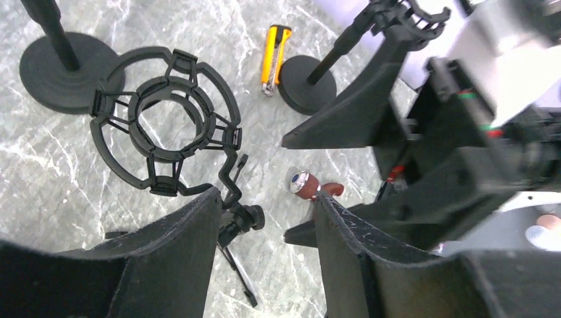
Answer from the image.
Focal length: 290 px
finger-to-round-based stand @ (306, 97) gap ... 35.0 centimetres
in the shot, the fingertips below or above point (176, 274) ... above
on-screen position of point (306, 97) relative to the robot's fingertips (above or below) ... above
